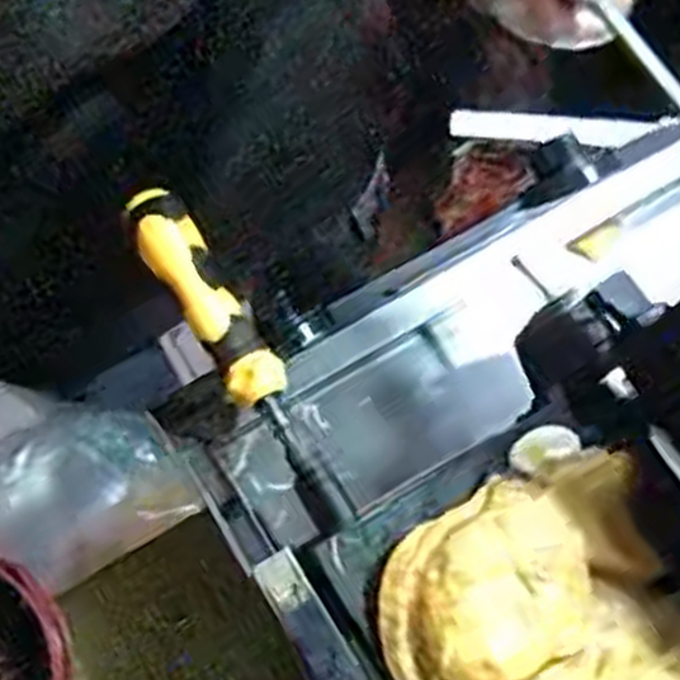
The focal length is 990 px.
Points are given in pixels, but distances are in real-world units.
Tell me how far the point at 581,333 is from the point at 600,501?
0.252ft

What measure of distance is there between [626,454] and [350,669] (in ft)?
0.486

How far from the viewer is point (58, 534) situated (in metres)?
0.696

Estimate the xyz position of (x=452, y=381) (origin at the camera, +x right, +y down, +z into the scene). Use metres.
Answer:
(0.057, 0.022, 0.513)

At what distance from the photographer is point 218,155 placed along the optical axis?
702 millimetres

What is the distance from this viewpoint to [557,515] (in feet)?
1.356

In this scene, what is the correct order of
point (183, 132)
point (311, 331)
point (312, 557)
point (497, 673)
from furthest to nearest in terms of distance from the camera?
1. point (183, 132)
2. point (311, 331)
3. point (312, 557)
4. point (497, 673)

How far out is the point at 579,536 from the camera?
1.351 ft

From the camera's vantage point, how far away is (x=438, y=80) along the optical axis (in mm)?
741

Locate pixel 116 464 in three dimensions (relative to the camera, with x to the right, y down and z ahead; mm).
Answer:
(-171, 96, 744)

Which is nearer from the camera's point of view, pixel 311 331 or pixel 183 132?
pixel 311 331

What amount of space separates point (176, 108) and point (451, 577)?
409 millimetres

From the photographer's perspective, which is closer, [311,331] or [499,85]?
[311,331]

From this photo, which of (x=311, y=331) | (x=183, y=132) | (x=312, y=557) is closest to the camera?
(x=312, y=557)

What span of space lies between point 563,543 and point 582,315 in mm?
104

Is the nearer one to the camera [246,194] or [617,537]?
[617,537]

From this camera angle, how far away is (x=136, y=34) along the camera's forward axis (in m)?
0.649

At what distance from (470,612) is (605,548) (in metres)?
0.065

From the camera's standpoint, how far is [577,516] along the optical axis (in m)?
0.416

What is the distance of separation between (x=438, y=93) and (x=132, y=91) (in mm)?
226

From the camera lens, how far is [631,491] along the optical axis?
42.3 centimetres

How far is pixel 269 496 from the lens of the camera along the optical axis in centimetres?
49.2

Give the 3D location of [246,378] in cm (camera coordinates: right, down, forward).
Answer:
(-4.2, 1.8, 44.3)
